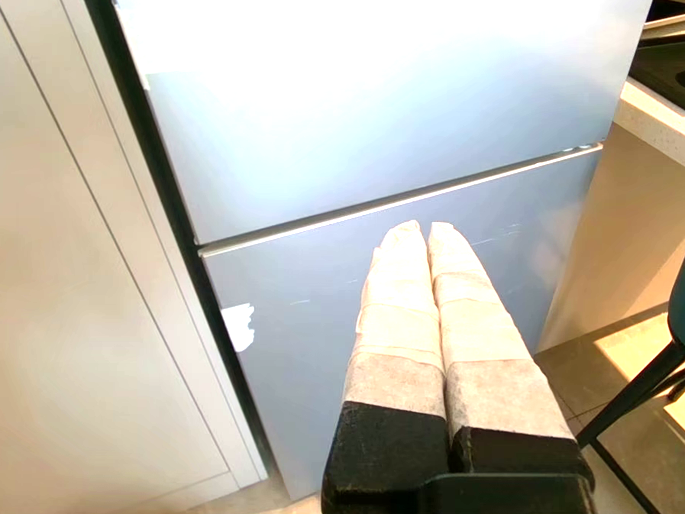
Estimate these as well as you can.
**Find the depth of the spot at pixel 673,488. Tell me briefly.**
Roughly 1.112 metres from the viewpoint.

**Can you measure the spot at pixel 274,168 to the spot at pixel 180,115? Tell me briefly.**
roughly 0.117 metres

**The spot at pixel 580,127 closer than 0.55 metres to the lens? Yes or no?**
no

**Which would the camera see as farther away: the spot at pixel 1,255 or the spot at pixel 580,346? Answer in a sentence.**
The spot at pixel 580,346 is further.

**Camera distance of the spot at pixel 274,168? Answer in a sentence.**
The spot at pixel 274,168 sits about 0.579 metres away.

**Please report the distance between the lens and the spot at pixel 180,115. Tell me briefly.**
Looks like 0.504 metres.

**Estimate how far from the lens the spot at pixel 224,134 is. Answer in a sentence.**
I'd estimate 0.532 metres.

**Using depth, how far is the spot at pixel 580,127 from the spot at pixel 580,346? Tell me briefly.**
Just about 0.925 metres.

